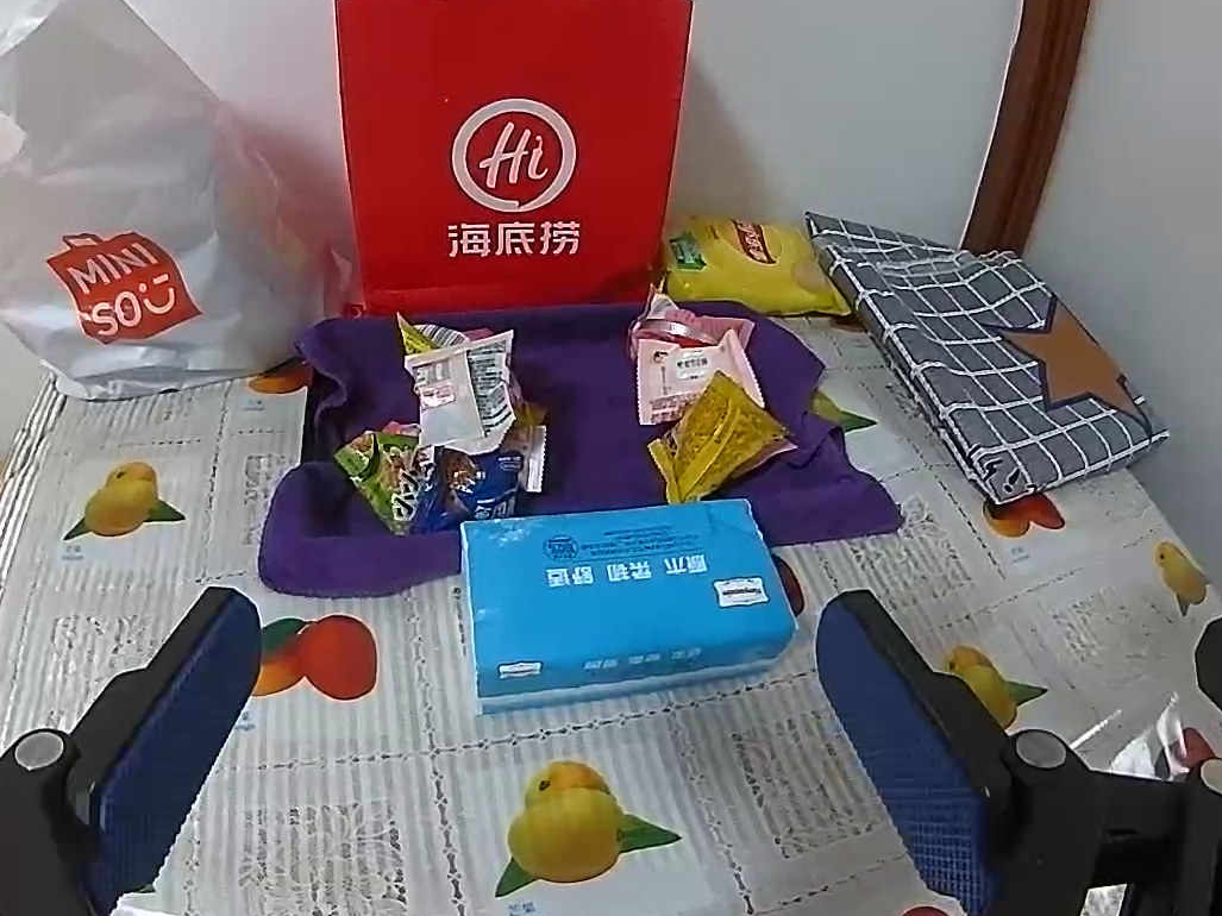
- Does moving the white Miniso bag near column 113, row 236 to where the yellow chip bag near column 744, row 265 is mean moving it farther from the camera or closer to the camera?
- Farther
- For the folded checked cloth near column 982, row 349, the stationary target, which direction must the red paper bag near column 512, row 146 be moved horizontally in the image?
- Right
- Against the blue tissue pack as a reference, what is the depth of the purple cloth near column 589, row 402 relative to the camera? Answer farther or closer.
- Farther
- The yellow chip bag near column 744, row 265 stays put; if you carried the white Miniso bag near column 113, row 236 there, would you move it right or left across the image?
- Right
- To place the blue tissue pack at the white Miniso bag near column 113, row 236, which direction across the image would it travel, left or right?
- Left
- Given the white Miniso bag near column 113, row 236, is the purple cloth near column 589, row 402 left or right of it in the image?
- Right
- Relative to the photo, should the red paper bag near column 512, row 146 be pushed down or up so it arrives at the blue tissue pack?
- Down
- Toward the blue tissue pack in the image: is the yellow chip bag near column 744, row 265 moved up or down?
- Down
